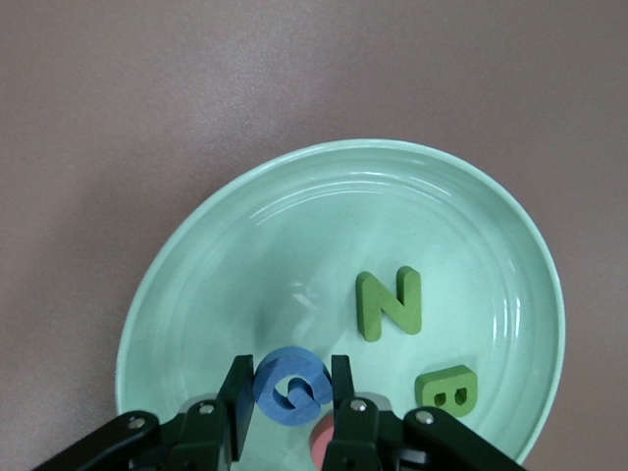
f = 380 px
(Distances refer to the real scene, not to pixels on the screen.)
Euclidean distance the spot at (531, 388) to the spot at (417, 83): 15.9 centimetres
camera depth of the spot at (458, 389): 19.8 centimetres
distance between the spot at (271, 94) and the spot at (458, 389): 17.3 centimetres
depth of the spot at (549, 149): 19.1 centimetres
